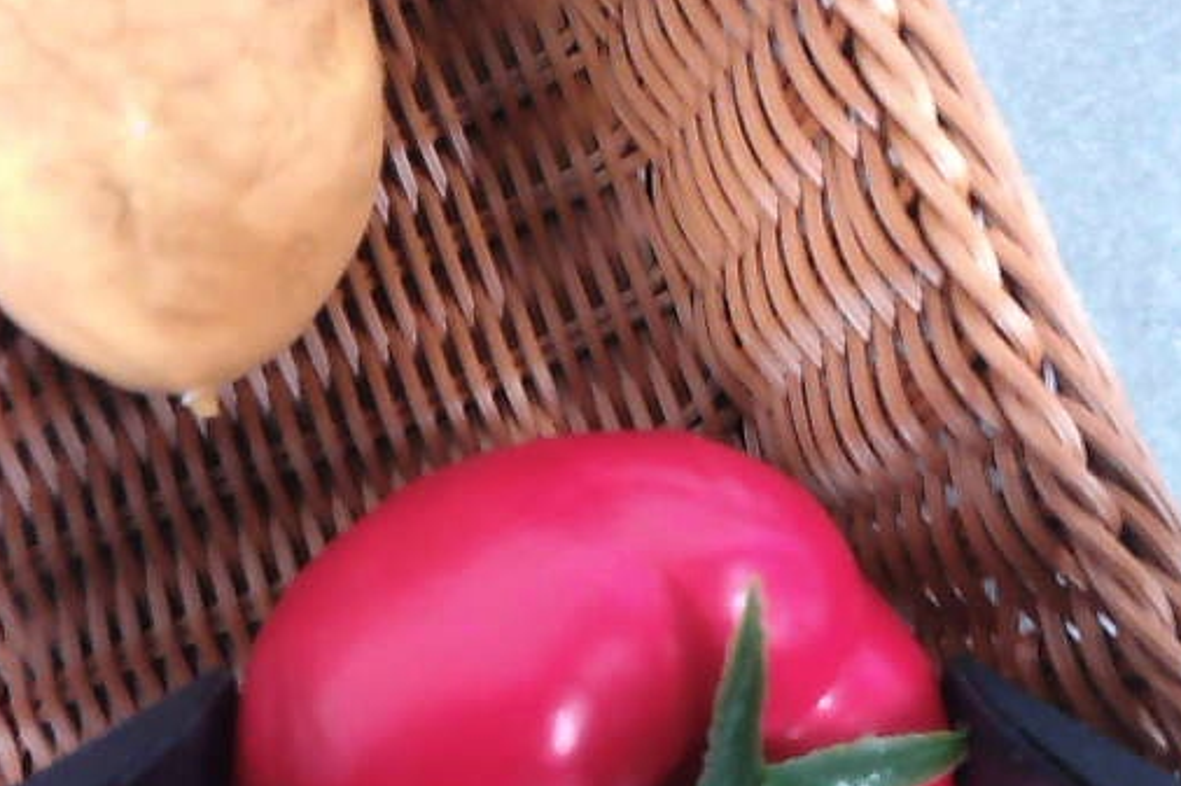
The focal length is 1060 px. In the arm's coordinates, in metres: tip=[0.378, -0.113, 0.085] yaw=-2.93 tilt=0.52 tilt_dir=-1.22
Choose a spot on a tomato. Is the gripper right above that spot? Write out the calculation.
Tomato: at (507, 651)
Going straight down, the gripper lands at: (600, 694)
Offset right in the picture ≈ -0.007 m
Offset up in the picture ≈ 0.006 m
Picture right, in the arm's axes = (cos(yaw), sin(yaw)) = (cos(-2.93), sin(-2.93)) = (-0.978, -0.210)
Picture up, in the arm's axes = (-sin(yaw), cos(yaw)) = (0.210, -0.978)
Move = offset right × picture right + offset up × picture up = -0.007 × (-0.978, -0.210) + 0.006 × (0.210, -0.978) = (0.008, -0.004) m
Goal = tip + move = (0.378, -0.113) + (0.008, -0.004) = (0.386, -0.117) m
Length of the move = √(0.008² + (-0.004)²) = 0.009 m
Lined up (within 0.02 m)? 0.009 < 0.02, so yes
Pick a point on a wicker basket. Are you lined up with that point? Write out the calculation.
Wicker basket: at (832, 229)
Going straight down, the gripper lands at: (600, 694)
Offset right in the picture ≈ 0.031 m
Offset up in the picture ≈ 0.060 m
Picture right, in the arm's axes = (cos(yaw), sin(yaw)) = (cos(-2.93), sin(-2.93)) = (-0.978, -0.210)
Picture up, in the arm's axes = (-sin(yaw), cos(yaw)) = (0.210, -0.978)
Move = offset right × picture right + offset up × picture up = 0.031 × (-0.978, -0.210) + 0.060 × (0.210, -0.978) = (-0.018, -0.065) m
Goal = tip + move = (0.378, -0.113) + (-0.018, -0.065) = (0.360, -0.178) m
Length of the move = √((-0.018)² + (-0.065)²) = 0.067 m
Lined up (within 0.02 m)? 0.067 ≥ 0.02, so no
